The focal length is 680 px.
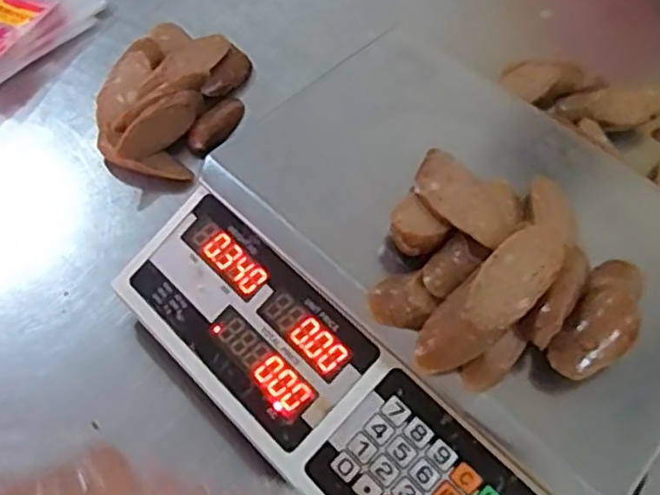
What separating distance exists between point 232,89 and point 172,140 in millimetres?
97

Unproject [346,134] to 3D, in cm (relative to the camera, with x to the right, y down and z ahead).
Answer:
(1.1, -8.5, 50.7)

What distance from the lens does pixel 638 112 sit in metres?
0.672

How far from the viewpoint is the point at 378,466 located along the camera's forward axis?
42.7 cm

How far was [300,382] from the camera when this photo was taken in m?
0.451

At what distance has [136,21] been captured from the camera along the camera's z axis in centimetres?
69.4

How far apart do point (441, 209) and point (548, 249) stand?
2.66 inches

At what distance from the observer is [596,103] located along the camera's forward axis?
0.675 m

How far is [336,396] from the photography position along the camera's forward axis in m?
0.441

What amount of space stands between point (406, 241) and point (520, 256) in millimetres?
67

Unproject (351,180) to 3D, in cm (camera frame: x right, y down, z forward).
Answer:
(1.4, -5.0, 49.9)

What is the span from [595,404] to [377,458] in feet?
0.586

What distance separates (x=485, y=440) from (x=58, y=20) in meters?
0.554

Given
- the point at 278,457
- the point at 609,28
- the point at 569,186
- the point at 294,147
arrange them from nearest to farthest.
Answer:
the point at 278,457 < the point at 294,147 < the point at 569,186 < the point at 609,28

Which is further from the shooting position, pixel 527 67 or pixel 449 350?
pixel 527 67

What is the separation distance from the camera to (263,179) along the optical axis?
480 mm

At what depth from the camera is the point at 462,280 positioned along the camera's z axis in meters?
0.414

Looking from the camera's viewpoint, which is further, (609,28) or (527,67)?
(609,28)

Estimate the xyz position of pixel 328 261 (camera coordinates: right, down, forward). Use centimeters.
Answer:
(-0.2, 0.8, 45.9)

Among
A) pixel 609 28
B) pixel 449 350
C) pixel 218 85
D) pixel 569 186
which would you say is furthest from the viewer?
pixel 609 28

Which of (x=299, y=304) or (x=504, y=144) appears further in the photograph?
(x=504, y=144)

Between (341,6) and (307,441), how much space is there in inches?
19.58

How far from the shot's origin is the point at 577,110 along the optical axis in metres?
0.682
